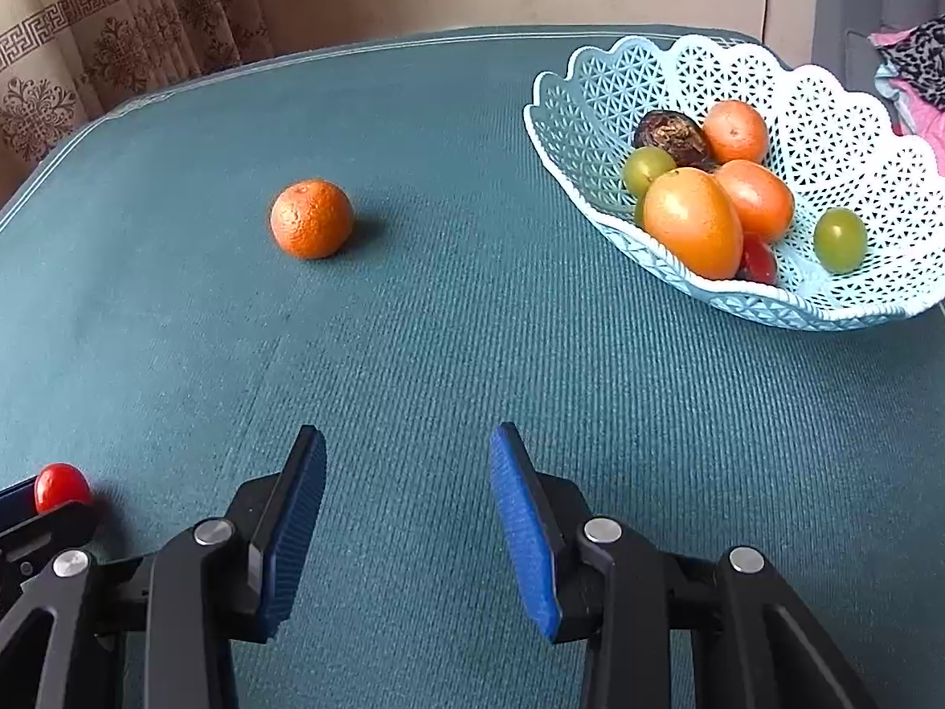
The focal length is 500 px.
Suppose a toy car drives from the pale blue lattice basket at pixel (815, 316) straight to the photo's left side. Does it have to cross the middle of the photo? Yes.
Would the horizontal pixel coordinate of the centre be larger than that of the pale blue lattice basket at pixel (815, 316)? No.
